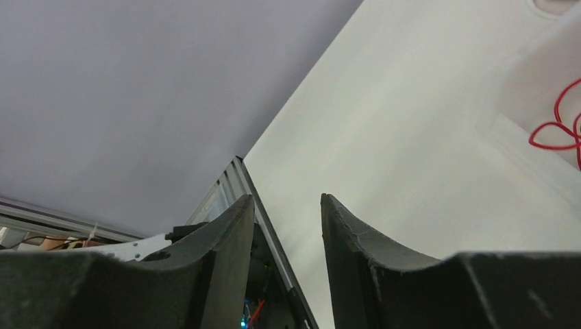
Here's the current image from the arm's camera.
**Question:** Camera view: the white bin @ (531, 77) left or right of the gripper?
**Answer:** right

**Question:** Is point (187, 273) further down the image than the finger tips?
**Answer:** Yep

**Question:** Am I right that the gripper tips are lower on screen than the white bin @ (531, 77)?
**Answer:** Yep

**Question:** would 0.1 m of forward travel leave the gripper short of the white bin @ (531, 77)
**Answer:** Yep

